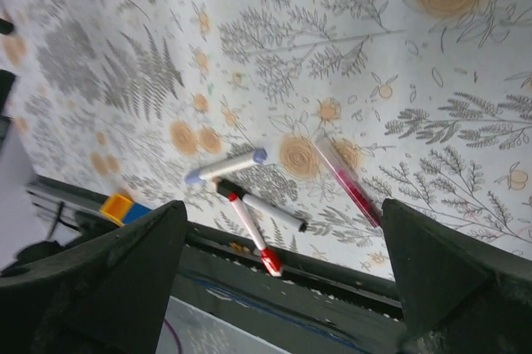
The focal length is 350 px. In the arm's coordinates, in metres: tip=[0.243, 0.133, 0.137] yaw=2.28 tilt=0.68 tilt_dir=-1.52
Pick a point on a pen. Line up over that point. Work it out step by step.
Pen: at (225, 186)
Going straight down, the gripper lands at: (387, 114)
Gap right in the image ≈ -0.153 m
Gap up in the image ≈ -0.103 m
Image right, in the arm's axes = (cos(yaw), sin(yaw)) = (cos(2.28), sin(2.28)) = (-0.651, 0.759)
Image up, in the arm's axes = (-sin(yaw), cos(yaw)) = (-0.759, -0.651)
Move = gap right × image right + gap up × image up = -0.153 × (-0.651, 0.759) + (-0.103) × (-0.759, -0.651) = (0.178, -0.049) m
Target = tip + move = (0.243, 0.133) + (0.178, -0.049) = (0.421, 0.084) m
Distance to move = √(0.178² + (-0.049)²) = 0.185 m
Lined up before the move (within 0.02 m)? 0.185 ≥ 0.02, so no
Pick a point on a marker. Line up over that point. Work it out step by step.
Marker: at (268, 256)
Going straight down, the gripper lands at: (387, 114)
Gap right in the image ≈ -0.106 m
Gap up in the image ≈ -0.178 m
Image right, in the arm's axes = (cos(yaw), sin(yaw)) = (cos(2.28), sin(2.28)) = (-0.651, 0.759)
Image up, in the arm's axes = (-sin(yaw), cos(yaw)) = (-0.759, -0.651)
Move = gap right × image right + gap up × image up = -0.106 × (-0.651, 0.759) + (-0.178) × (-0.759, -0.651) = (0.204, 0.035) m
Target = tip + move = (0.243, 0.133) + (0.204, 0.035) = (0.447, 0.168) m
Distance to move = √(0.204² + 0.035²) = 0.207 m
Lined up before the move (within 0.02 m)? 0.207 ≥ 0.02, so no
